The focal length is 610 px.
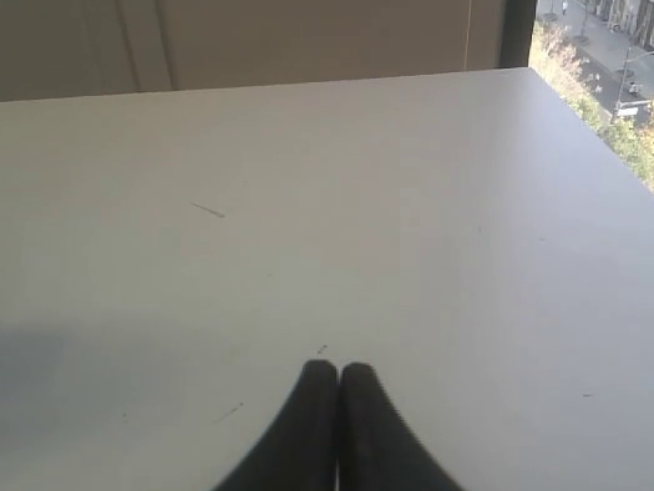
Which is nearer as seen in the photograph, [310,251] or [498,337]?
[498,337]

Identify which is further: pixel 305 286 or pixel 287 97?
pixel 287 97

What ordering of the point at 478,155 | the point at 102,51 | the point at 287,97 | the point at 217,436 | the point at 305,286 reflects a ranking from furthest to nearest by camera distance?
1. the point at 102,51
2. the point at 287,97
3. the point at 478,155
4. the point at 305,286
5. the point at 217,436

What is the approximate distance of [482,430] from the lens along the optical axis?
28.9 cm

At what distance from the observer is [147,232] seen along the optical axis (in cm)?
46.6

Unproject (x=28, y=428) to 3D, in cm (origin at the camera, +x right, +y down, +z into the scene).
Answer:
(-15.2, 9.3, 31.8)

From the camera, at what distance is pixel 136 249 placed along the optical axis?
0.448 m

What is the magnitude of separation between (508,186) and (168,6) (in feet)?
2.002

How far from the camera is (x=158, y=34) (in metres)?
0.896

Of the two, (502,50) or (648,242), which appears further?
(502,50)

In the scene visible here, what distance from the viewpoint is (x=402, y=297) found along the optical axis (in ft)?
1.230

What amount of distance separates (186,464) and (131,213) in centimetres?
25.5

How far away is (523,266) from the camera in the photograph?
38.9 cm

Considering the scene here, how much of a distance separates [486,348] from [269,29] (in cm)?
69.9

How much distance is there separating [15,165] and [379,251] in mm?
379

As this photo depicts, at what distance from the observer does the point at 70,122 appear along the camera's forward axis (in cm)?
66.6

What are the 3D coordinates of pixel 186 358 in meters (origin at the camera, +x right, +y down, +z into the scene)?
(-0.079, 0.063, 0.348)

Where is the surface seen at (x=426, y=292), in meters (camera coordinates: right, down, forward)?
(0.061, 0.029, 0.377)

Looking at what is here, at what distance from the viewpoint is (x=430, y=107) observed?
61.3cm

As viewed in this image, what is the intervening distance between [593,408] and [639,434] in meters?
0.022

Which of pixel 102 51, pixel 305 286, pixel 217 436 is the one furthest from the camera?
pixel 102 51

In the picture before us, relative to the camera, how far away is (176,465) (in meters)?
0.289

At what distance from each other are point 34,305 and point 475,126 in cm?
39.5
